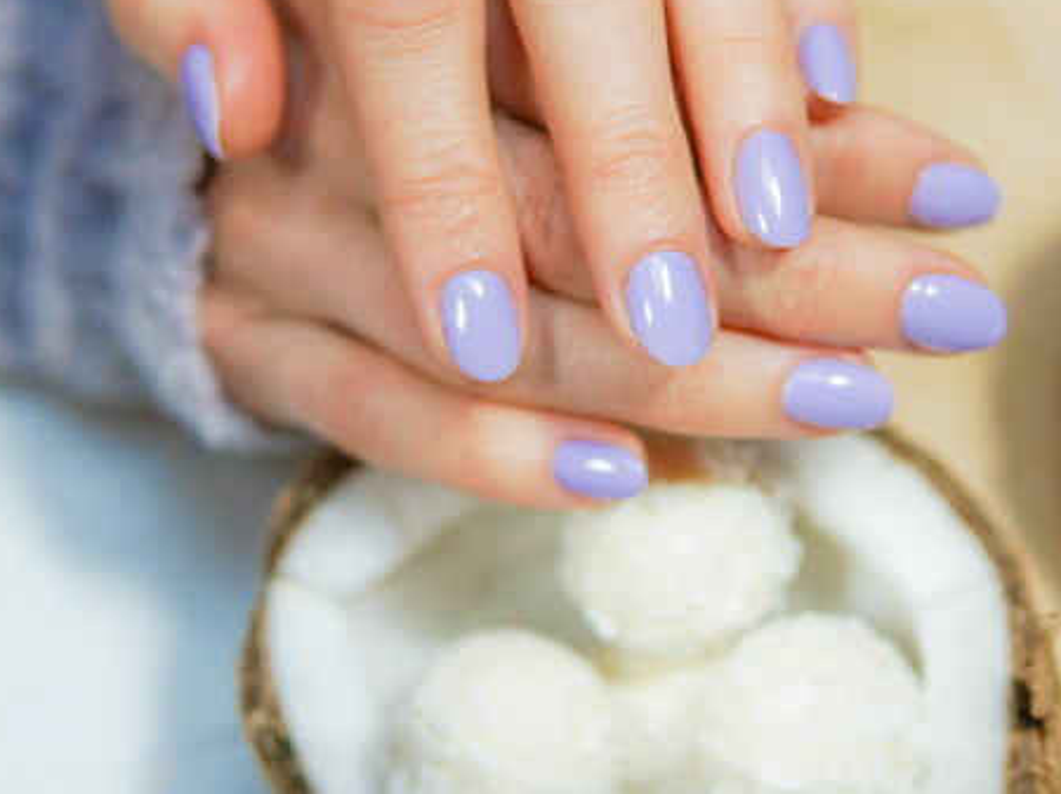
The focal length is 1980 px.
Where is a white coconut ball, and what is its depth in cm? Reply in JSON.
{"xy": [680, 566], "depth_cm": 25.2}
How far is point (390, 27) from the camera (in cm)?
25.5
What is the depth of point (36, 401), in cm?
33.6
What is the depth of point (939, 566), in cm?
25.5
